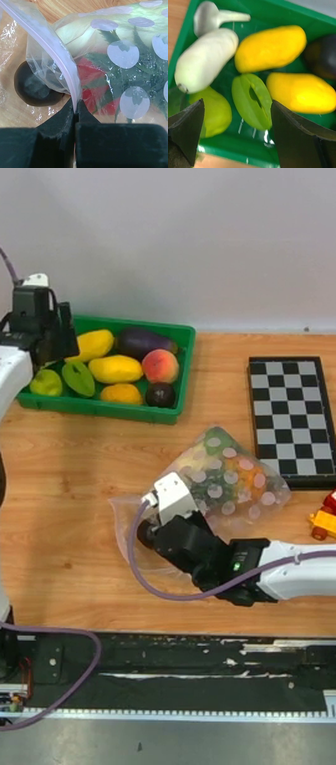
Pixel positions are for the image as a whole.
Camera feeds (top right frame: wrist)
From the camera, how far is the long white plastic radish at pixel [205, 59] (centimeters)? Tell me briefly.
It's 19.4 cm away.

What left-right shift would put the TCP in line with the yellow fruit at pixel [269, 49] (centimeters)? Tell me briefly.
Approximately 4.7 cm right.

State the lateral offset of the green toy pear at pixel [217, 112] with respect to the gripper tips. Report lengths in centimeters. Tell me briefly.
I'd say 2.8 cm left.

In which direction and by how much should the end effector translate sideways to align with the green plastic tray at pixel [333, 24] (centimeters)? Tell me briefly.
14.4 cm right, more or less.

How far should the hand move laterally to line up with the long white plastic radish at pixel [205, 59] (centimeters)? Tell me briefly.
4.2 cm left, roughly.

